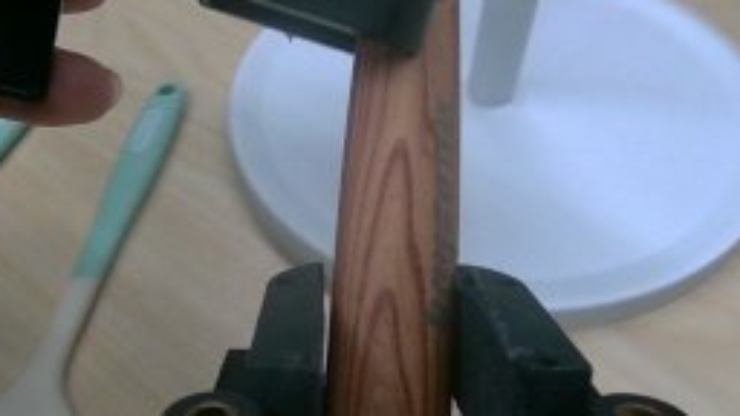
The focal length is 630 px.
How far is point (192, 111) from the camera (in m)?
0.269
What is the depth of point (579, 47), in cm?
26.5
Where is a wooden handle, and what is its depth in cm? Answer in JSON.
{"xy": [394, 255], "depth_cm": 8.7}
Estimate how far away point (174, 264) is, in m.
0.221
